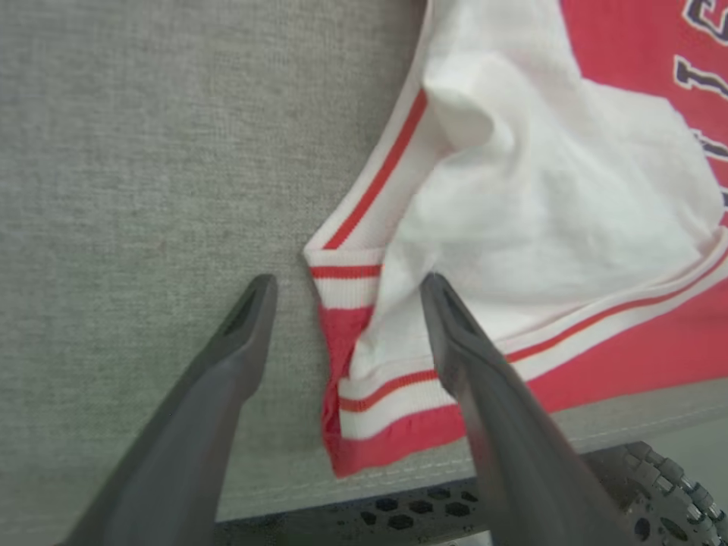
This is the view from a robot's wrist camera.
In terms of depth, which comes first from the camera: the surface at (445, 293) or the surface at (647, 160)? the surface at (445, 293)
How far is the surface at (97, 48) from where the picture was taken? 0.085 m
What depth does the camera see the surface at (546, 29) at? 0.099 m
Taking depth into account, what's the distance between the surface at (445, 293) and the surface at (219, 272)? 0.060 m
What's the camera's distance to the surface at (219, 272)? 0.099 m
